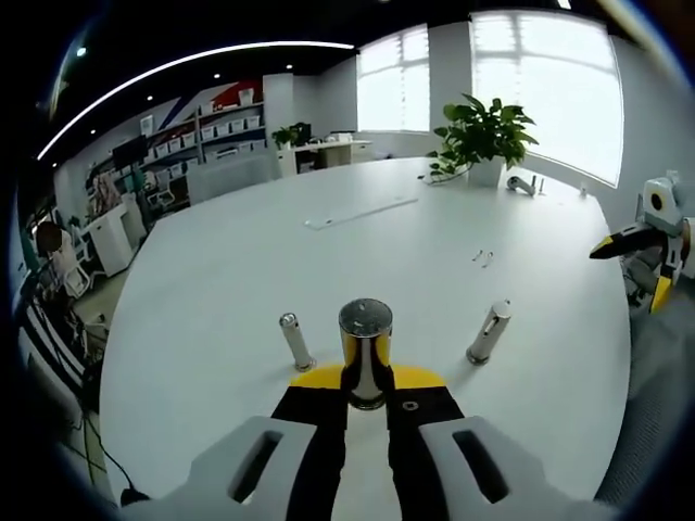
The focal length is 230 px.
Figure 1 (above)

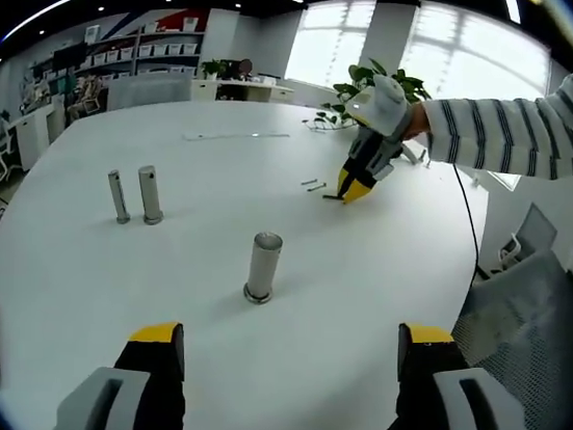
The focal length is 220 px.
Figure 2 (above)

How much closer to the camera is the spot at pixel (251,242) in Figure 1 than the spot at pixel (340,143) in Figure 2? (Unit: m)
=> 0.275 m.
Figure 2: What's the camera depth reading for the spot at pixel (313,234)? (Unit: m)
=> 0.272 m.
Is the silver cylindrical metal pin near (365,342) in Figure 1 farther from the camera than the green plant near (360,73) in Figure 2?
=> No.
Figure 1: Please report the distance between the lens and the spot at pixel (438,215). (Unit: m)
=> 0.486 m.
